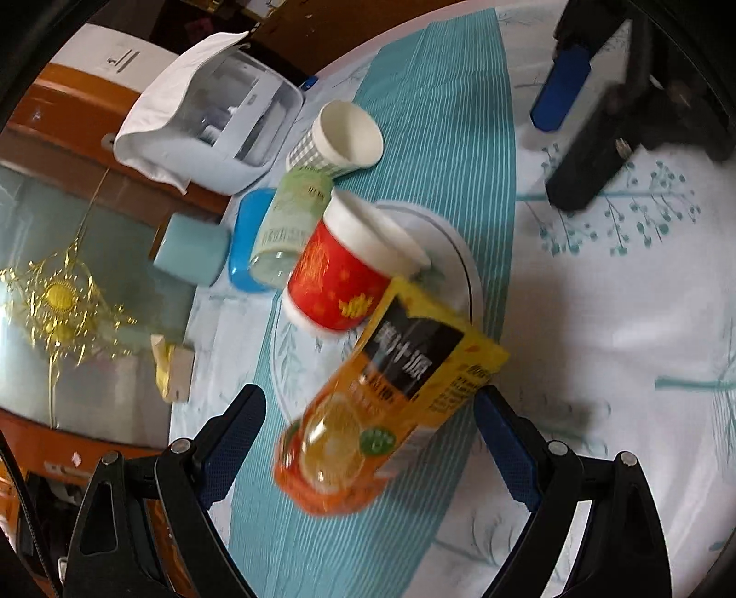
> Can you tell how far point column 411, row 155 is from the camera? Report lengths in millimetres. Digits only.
213
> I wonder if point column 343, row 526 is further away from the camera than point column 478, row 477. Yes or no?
Yes.
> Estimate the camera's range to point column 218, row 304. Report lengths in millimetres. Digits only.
404
